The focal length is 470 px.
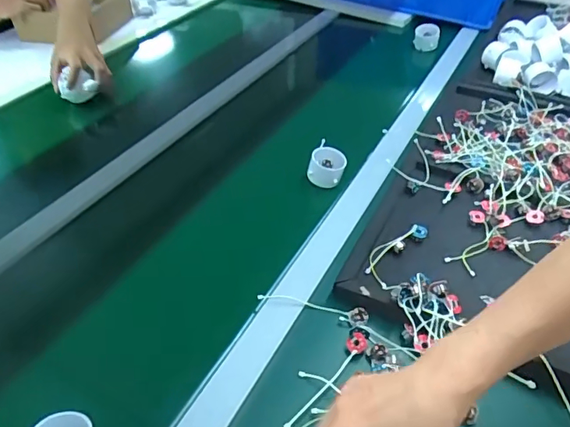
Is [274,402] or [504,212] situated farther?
[504,212]

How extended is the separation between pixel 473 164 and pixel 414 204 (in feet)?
0.389

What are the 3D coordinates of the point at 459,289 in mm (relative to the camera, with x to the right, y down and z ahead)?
(198, 86, 538)

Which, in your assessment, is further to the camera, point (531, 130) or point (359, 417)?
point (531, 130)

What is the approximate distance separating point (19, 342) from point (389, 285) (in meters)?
0.971

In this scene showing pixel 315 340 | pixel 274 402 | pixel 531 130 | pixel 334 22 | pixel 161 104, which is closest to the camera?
pixel 274 402

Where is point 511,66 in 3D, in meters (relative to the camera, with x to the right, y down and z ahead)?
(0.420, -0.273, 0.883)

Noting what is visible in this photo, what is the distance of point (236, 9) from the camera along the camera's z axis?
140.3 cm

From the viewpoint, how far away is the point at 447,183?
0.658 metres

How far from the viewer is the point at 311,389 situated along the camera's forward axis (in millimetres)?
452

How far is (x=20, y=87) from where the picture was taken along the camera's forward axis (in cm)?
107.4

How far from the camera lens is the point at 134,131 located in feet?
3.150

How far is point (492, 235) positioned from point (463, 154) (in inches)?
6.21

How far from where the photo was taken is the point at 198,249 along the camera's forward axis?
70.6cm

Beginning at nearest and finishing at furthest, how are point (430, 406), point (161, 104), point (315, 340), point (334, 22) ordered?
point (430, 406)
point (315, 340)
point (161, 104)
point (334, 22)

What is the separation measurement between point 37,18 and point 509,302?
1.174 metres

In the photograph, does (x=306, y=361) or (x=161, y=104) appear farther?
(x=161, y=104)

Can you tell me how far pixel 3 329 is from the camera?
1085mm

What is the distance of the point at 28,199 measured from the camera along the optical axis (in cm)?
92.3

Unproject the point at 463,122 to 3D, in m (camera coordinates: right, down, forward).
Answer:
(0.296, -0.150, 0.787)

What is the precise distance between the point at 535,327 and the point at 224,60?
3.385ft

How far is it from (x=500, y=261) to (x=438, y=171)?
0.176 m

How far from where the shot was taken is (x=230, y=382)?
504mm
